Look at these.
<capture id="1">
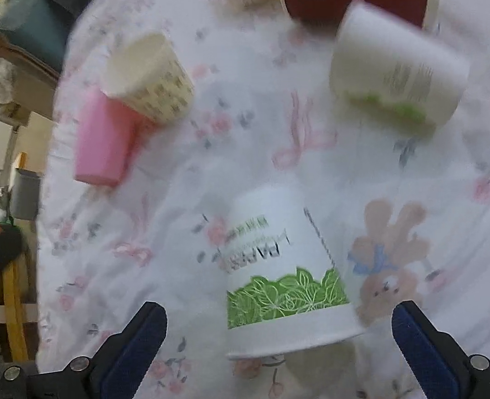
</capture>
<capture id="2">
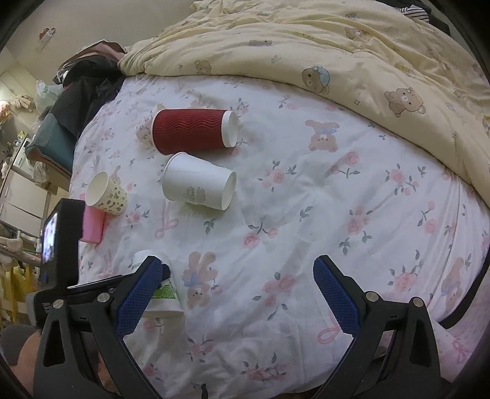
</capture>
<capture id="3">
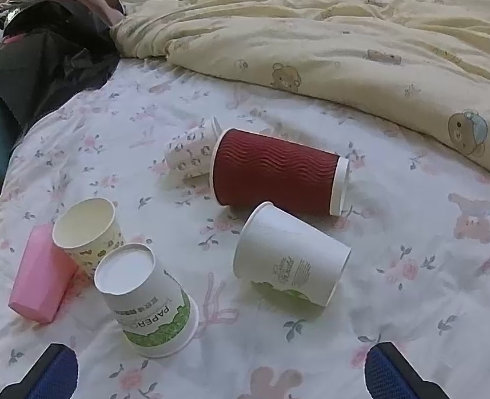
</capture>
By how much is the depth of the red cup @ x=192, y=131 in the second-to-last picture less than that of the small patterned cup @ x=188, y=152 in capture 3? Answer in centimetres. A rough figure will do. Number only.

15

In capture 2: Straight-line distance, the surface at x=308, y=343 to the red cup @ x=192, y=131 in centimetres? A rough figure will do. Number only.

32

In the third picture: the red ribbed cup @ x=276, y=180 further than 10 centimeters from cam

yes

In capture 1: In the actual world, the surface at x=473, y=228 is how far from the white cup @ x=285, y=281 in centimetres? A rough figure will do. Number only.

12

